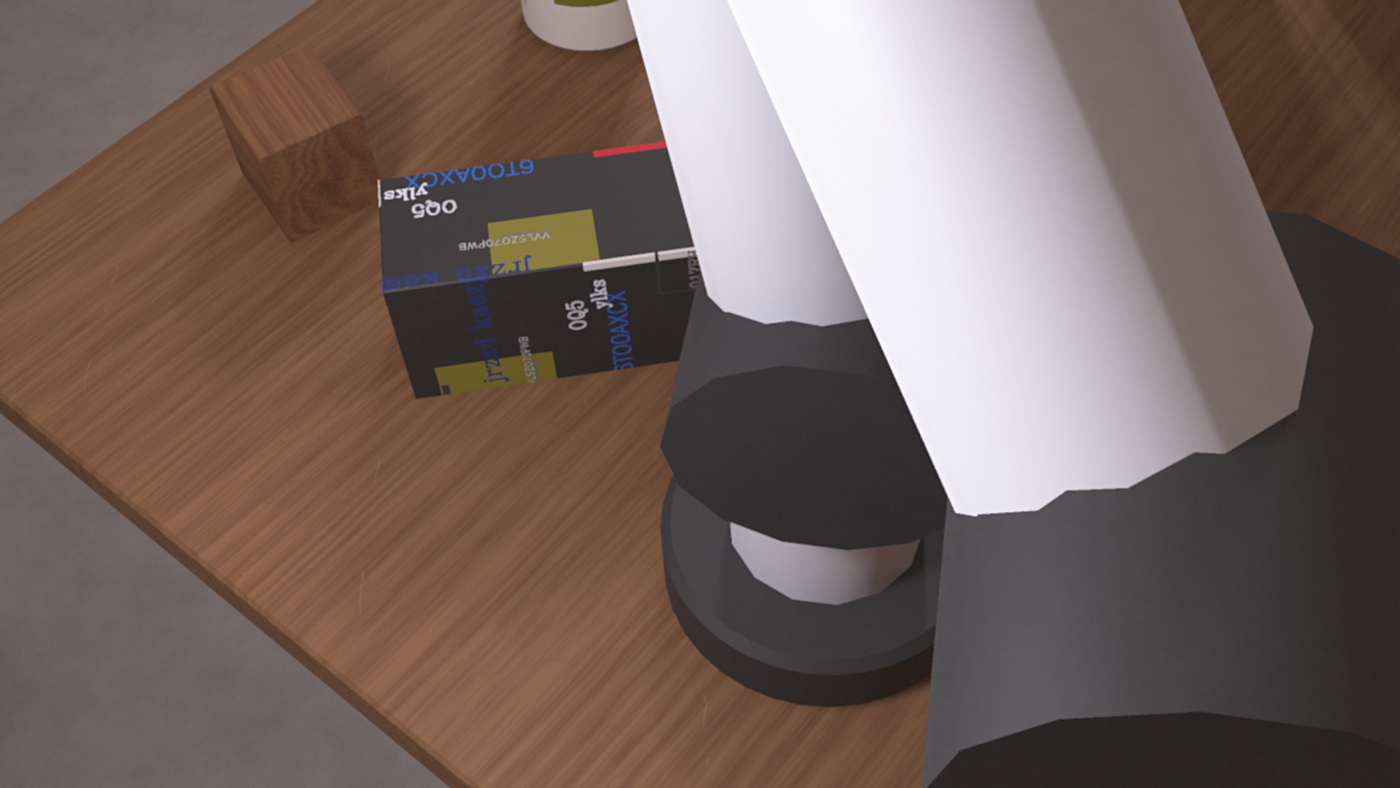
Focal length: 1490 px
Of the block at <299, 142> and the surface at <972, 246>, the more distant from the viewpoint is the block at <299, 142>.
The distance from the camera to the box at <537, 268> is 60 cm.
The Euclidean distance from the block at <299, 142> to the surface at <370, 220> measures 6 cm.
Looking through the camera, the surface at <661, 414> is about 64 cm away.
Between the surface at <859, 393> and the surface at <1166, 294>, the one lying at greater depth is the surface at <859, 393>.
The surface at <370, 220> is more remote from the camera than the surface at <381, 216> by 10 cm.
